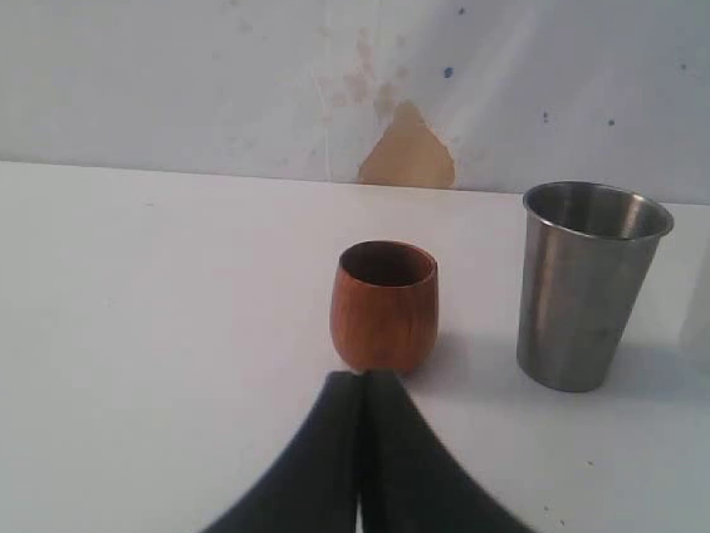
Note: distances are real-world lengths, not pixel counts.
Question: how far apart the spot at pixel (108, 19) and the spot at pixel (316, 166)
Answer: 26.5 centimetres.

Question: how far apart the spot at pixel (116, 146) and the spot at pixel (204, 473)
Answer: 49.1 centimetres.

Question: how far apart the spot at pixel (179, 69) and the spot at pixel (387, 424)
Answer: 64.6 centimetres.

